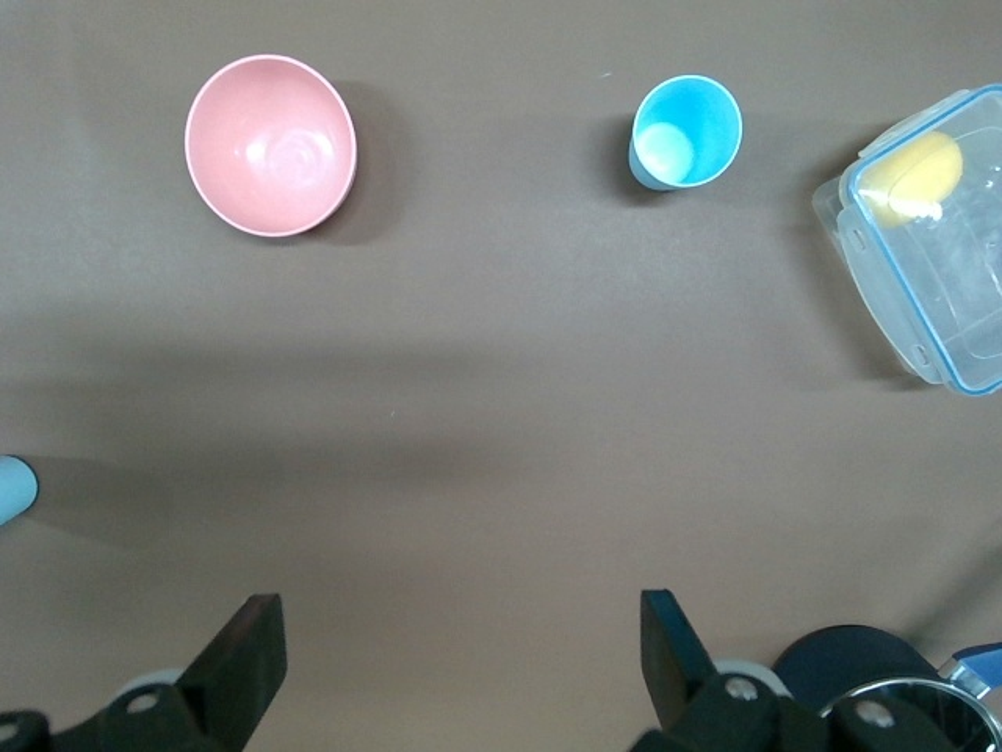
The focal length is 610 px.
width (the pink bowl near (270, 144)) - 5.2 inches
